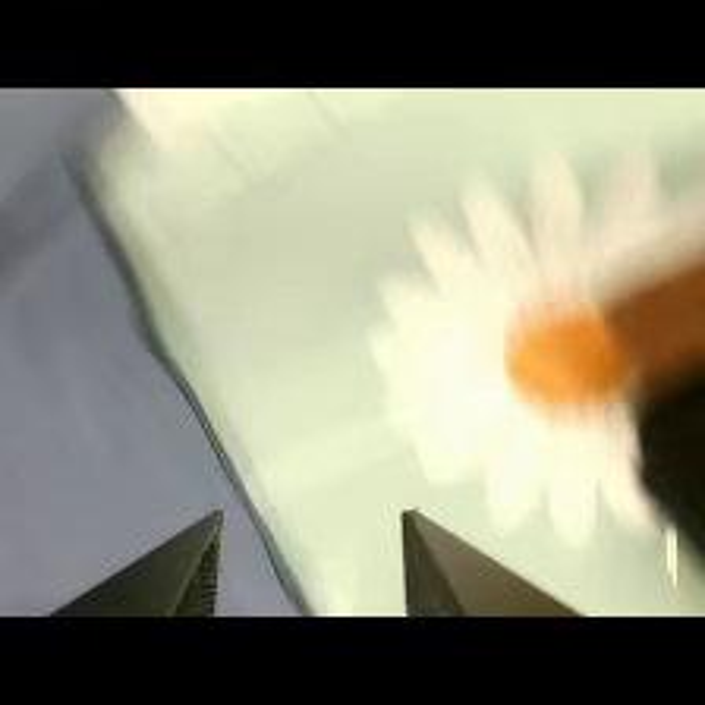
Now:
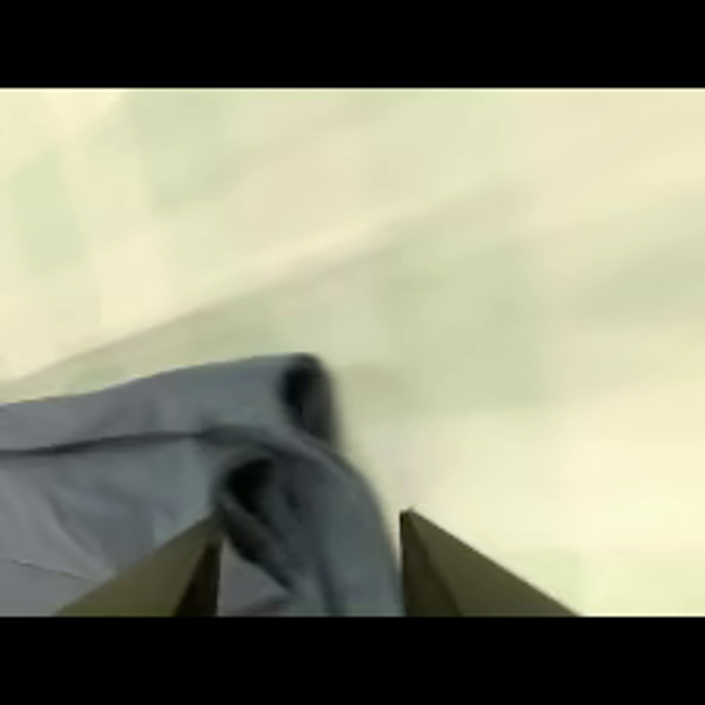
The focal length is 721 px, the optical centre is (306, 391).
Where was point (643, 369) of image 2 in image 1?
out of view
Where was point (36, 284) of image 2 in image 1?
out of view
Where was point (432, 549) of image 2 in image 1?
on the gripper
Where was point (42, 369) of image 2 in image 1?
out of view
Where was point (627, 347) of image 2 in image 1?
out of view
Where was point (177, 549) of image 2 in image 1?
on the gripper
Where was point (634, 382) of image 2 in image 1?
out of view
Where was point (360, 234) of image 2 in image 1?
out of view
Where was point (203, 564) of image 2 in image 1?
on the gripper
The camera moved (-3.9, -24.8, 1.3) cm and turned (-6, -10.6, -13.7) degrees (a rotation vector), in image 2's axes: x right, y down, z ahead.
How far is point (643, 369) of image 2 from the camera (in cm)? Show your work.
Match in image 1: out of view, so can't triangulate
Depth ~ 16.2 cm
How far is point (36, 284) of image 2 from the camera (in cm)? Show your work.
Match in image 1: out of view, so can't triangulate
Depth ~ 29.1 cm
